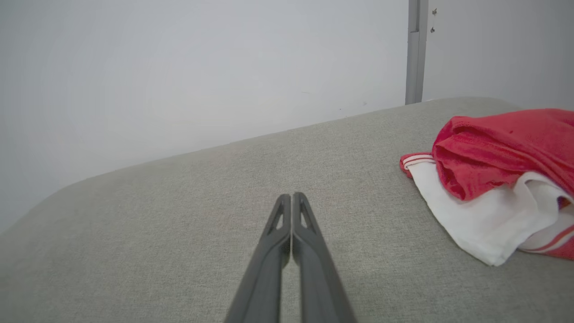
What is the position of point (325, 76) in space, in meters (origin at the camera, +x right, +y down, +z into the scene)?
(0.100, -0.213, 0.561)

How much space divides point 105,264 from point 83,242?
0.091 m

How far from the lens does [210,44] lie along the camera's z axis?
1.738 ft

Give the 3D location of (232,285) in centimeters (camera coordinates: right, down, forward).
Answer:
(-5.0, 11.6, 20.4)

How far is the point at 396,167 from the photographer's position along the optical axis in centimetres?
27.1

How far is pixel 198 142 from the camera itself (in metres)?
0.676

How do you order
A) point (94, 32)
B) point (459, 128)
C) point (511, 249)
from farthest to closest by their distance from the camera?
point (94, 32), point (459, 128), point (511, 249)

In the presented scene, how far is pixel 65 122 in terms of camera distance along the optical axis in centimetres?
65.1

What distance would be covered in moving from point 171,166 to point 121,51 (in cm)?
34.8

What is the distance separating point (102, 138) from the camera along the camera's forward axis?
67.9cm

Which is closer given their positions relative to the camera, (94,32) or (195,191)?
(195,191)

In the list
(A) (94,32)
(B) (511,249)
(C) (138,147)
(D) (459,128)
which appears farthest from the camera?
(C) (138,147)

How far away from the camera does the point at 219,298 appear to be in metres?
0.200

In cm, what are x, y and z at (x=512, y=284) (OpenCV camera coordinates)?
(16.4, 9.0, 15.1)

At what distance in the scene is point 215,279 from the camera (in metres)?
0.213

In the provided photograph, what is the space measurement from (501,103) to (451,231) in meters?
0.327

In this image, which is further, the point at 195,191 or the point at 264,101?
the point at 264,101

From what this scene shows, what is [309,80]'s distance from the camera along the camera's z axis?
0.568 meters

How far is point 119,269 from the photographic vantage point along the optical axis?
0.829 ft

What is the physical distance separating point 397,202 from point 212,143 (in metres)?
0.569

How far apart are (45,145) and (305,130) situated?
87.9 cm

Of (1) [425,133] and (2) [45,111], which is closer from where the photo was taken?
(1) [425,133]

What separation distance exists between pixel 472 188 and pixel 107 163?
36.81 inches
